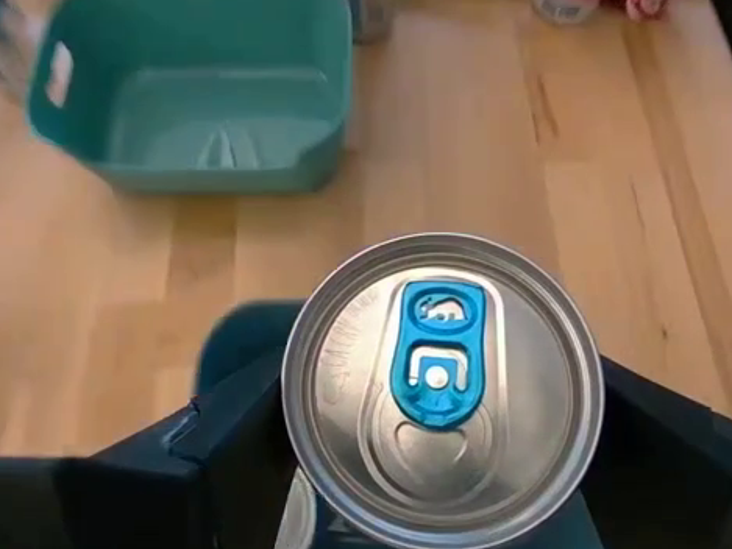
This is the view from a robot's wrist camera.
### Estimate the camera's range to pixel [311, 46].
39.9 centimetres

### Estimate the camera's range to pixel [704, 33].
45.0 centimetres

### Estimate the camera's range to pixel [710, 378].
33.5 centimetres

